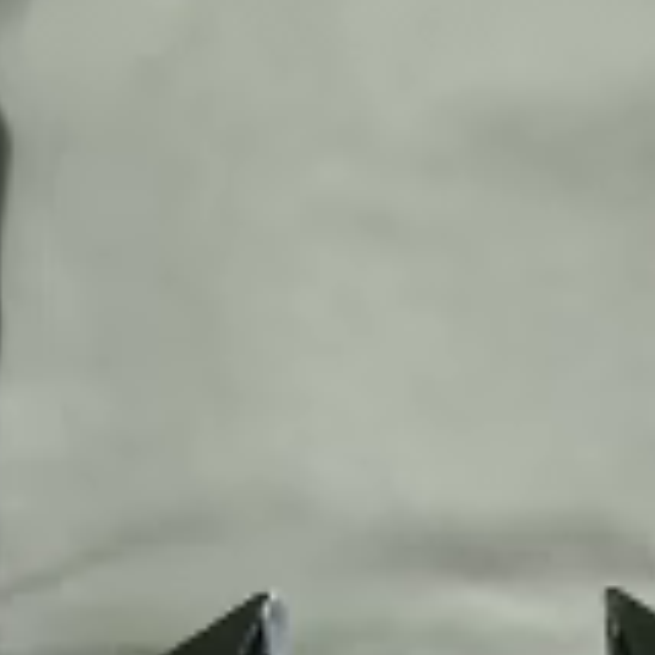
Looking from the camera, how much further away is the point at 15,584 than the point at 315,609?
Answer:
The point at 15,584 is farther by 0.063m.
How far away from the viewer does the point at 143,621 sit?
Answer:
Roughly 0.403m from the viewpoint.
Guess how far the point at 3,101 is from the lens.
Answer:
Estimated at 0.370m.
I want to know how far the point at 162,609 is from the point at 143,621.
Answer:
I get 0.009m.
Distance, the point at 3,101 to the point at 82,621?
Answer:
Around 0.154m, point to point.
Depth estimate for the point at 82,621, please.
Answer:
Maybe 0.417m.
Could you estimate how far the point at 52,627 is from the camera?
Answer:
The camera is 0.426m from the point at 52,627.
